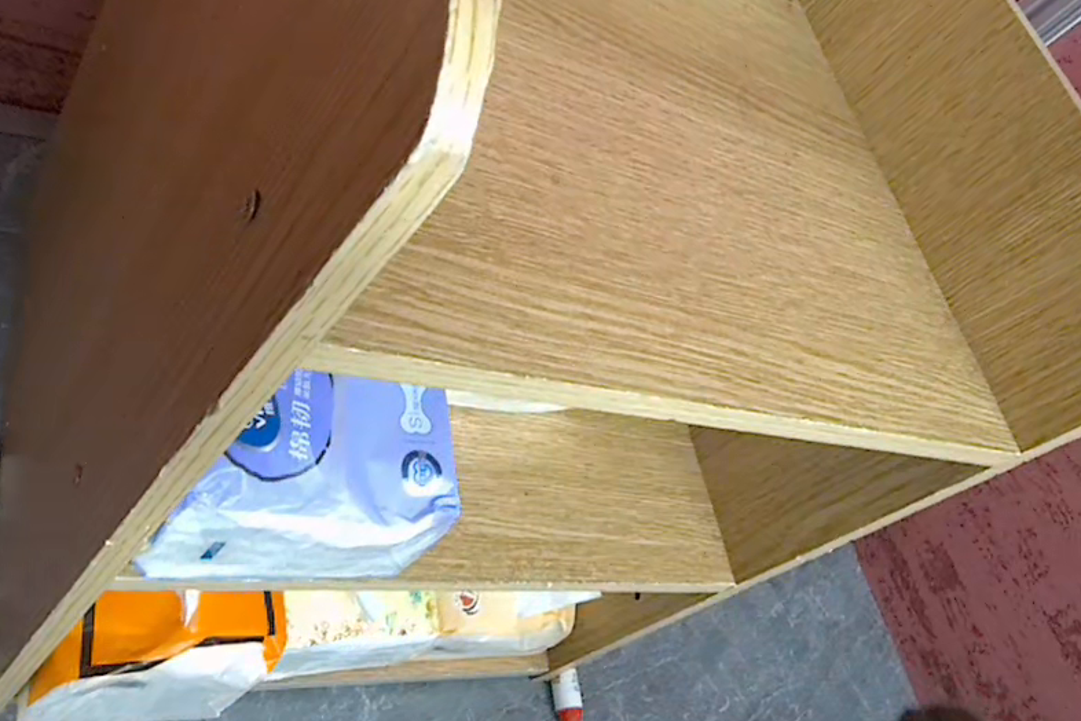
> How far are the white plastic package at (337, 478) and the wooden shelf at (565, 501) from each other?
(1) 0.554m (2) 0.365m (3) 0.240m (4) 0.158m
4
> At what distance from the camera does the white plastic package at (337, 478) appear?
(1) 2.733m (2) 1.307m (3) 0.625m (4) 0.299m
4
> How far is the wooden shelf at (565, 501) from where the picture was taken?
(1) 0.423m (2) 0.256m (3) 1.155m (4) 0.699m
1
